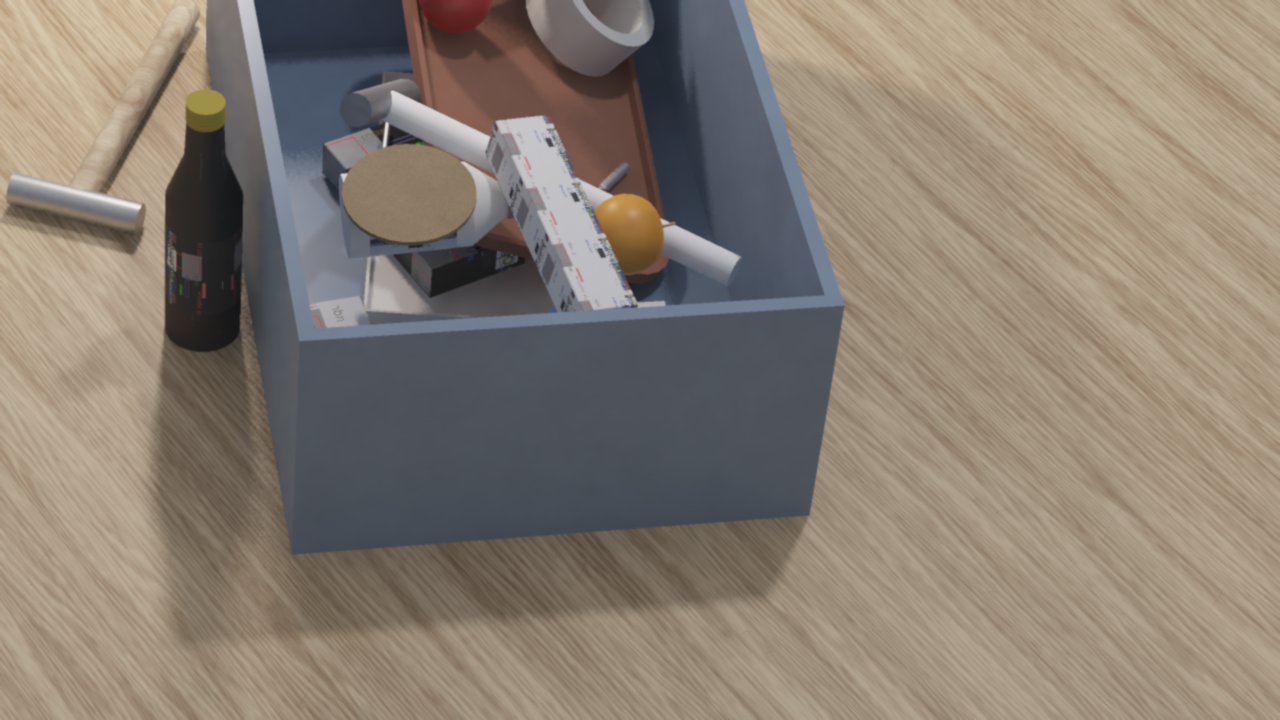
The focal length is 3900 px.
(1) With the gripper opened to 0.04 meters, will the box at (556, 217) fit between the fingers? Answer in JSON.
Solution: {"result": false}
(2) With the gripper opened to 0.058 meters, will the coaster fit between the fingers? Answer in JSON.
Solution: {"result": false}
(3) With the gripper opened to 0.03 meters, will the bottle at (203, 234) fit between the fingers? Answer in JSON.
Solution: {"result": false}
